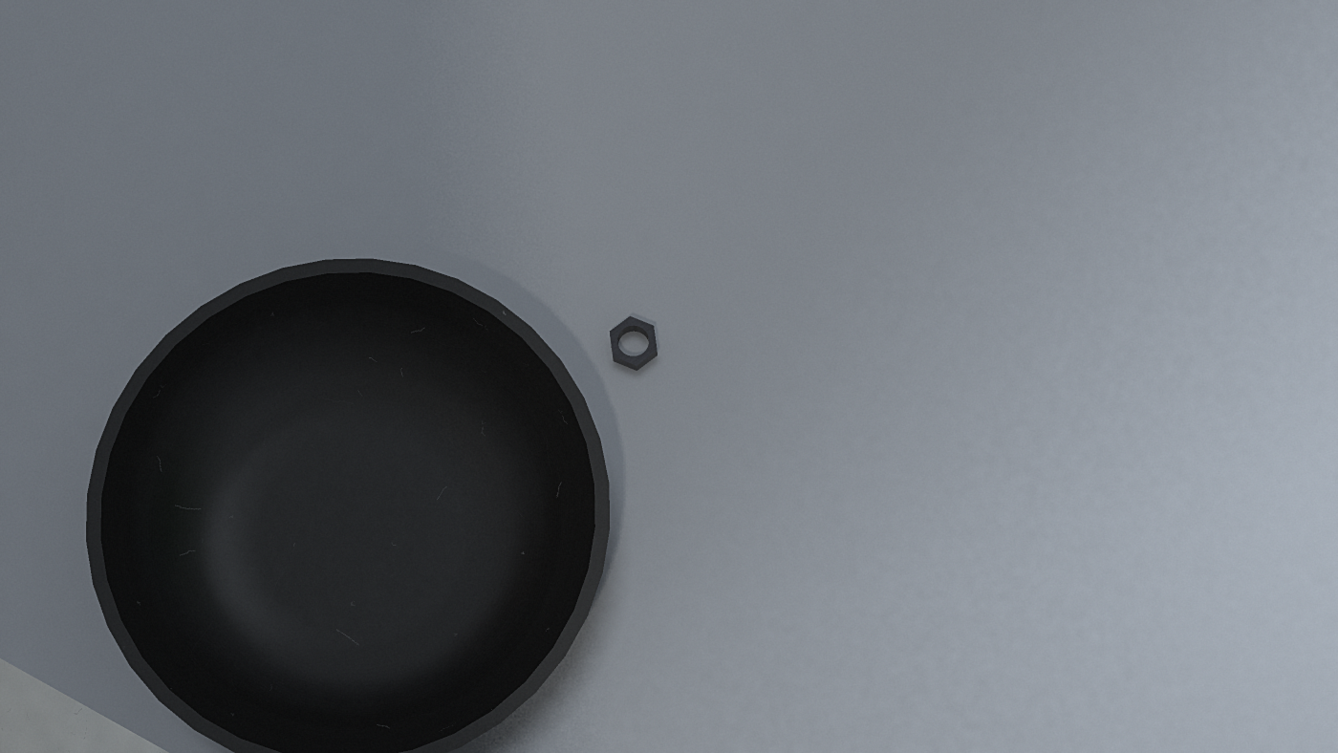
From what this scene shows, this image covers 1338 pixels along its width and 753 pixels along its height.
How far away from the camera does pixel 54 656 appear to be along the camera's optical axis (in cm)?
60.0

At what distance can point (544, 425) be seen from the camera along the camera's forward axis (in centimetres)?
59.3

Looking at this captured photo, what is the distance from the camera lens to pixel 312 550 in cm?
60.1

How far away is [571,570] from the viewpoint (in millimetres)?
582

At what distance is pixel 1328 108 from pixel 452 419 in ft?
0.671

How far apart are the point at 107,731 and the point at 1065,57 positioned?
0.307 m

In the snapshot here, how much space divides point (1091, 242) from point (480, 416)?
0.138 metres

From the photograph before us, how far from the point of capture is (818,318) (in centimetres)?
61.6

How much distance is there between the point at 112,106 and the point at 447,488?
11.5 cm

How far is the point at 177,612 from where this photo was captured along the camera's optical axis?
1.928 feet

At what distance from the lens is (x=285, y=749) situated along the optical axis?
22.37 inches

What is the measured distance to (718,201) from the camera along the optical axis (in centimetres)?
62.2

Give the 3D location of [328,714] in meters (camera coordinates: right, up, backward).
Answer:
(-0.070, -0.069, -0.584)

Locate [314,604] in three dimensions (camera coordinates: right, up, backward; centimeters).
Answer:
(-7.4, -4.8, -59.8)

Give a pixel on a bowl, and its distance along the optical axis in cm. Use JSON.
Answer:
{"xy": [348, 512], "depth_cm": 60.2}
